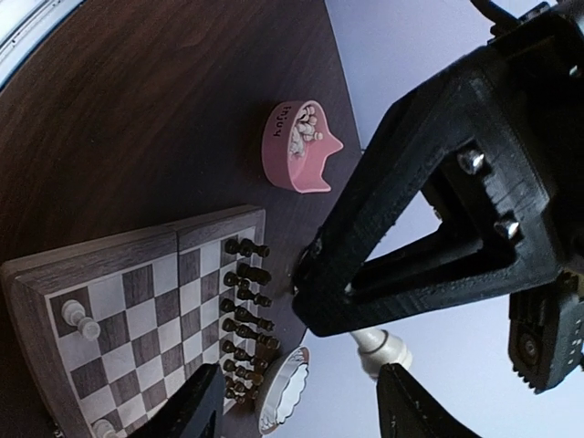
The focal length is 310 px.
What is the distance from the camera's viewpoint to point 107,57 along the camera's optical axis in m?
0.171

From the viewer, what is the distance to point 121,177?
0.689 ft

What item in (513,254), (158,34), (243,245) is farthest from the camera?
(243,245)

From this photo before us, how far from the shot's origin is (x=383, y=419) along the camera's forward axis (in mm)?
86

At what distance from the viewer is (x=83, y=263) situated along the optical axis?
16.8 cm

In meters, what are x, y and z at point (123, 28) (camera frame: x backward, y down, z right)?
(-0.173, -0.137, -0.126)

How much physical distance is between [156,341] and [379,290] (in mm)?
230

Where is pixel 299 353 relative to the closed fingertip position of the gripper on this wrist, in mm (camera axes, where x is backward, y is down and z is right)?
(-476, 215, 5)

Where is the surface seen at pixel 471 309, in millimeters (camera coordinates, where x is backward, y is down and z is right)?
(-634, 222, 416)

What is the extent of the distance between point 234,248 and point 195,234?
0.055 m

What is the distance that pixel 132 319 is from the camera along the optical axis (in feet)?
0.697

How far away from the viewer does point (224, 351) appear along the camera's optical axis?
13.39 inches

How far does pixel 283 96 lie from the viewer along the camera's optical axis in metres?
0.397

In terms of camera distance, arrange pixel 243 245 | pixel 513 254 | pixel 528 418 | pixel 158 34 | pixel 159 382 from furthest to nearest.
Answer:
pixel 528 418
pixel 243 245
pixel 159 382
pixel 158 34
pixel 513 254

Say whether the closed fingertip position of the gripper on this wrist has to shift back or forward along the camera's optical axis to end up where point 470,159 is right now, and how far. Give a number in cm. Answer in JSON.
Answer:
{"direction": "back", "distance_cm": 2.7}

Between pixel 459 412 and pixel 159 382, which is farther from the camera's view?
pixel 459 412

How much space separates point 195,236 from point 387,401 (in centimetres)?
22.0

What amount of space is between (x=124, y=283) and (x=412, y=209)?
73.7 centimetres

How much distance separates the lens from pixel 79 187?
0.584 feet

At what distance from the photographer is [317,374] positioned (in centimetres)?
66.5

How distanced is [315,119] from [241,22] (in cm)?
18.4

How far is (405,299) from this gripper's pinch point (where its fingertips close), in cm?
4.4

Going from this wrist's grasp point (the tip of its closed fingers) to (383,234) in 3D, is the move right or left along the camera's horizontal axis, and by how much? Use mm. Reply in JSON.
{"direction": "right", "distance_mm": 21}

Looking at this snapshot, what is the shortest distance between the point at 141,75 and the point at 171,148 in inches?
2.75

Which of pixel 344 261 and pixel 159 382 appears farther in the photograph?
pixel 159 382

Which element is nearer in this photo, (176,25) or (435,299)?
(435,299)

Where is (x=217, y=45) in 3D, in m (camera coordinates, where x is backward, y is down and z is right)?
(-0.265, -0.167, -0.077)
